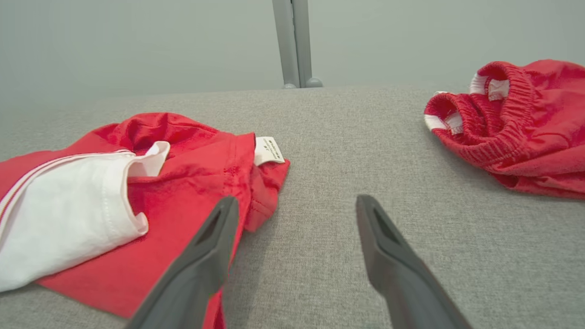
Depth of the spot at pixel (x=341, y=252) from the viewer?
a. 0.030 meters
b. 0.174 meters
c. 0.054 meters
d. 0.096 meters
b
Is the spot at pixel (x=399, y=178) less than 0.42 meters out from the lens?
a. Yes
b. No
a
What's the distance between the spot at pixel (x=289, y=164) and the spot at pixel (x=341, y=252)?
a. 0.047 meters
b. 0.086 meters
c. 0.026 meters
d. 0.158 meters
b
